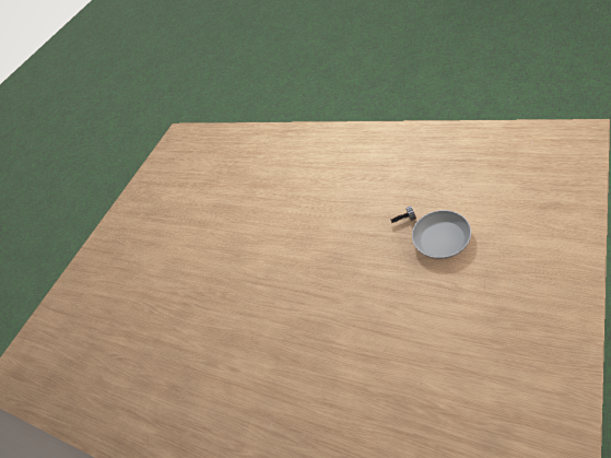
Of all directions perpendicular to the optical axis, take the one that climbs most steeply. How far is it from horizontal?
about 43°

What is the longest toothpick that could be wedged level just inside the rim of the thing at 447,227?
about 0.104 m

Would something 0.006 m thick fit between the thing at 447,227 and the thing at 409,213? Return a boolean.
true

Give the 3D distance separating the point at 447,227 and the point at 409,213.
about 0.077 m

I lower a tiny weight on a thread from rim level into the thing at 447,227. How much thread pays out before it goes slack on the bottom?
about 0.019 m

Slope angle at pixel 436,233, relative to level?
about 0°

